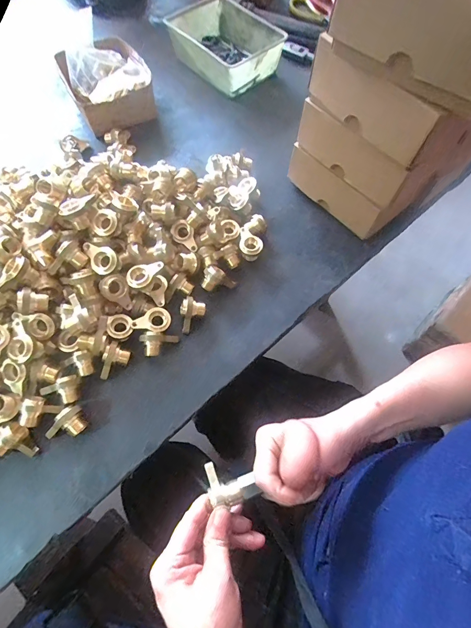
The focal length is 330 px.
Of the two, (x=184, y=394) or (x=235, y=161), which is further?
(x=235, y=161)

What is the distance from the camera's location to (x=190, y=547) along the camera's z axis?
0.270m

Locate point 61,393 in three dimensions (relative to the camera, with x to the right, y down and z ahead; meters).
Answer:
(-0.193, 0.088, 0.369)

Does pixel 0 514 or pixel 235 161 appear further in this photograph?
pixel 235 161

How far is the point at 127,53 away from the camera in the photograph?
58.8 centimetres

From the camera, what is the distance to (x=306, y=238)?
503 millimetres

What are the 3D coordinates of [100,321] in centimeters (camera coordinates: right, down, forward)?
(-15.7, 0.9, 38.5)

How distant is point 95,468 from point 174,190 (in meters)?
0.349

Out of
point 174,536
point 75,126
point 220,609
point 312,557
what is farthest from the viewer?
point 75,126

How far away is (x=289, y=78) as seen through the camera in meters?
0.661

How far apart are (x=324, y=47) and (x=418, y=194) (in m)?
0.281

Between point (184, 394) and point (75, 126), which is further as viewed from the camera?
point (75, 126)

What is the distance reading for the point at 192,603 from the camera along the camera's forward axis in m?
0.243

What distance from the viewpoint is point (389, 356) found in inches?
43.29

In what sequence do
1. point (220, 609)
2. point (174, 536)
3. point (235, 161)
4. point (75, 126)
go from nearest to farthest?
point (220, 609), point (174, 536), point (235, 161), point (75, 126)

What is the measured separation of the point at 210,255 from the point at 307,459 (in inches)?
10.87

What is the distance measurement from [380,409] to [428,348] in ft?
2.453

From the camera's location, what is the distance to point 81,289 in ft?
1.241

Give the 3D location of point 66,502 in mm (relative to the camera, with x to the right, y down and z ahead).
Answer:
(-177, 197, 347)

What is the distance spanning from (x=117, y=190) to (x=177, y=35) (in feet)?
1.332

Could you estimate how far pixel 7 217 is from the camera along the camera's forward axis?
391mm

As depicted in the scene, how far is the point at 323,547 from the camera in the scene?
38.4cm
